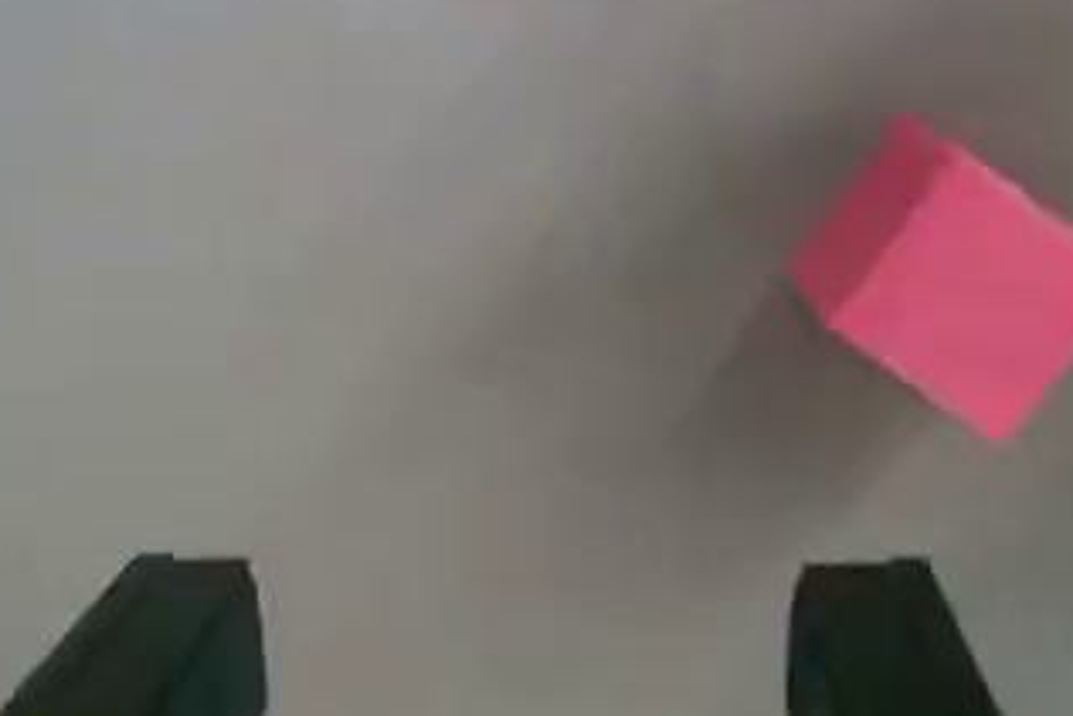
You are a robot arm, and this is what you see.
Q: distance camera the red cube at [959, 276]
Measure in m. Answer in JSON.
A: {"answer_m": 0.34}
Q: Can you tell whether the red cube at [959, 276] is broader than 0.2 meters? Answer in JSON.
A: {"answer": false}
